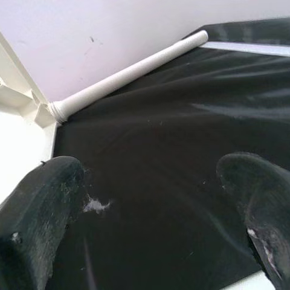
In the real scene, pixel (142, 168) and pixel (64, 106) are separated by 36.9 centimeters, point to point.
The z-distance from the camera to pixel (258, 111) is 34.1 centimeters.
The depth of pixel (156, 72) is 67.5 centimeters.
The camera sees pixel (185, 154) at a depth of 32.0 centimeters.
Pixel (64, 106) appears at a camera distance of 61.1 centimeters.
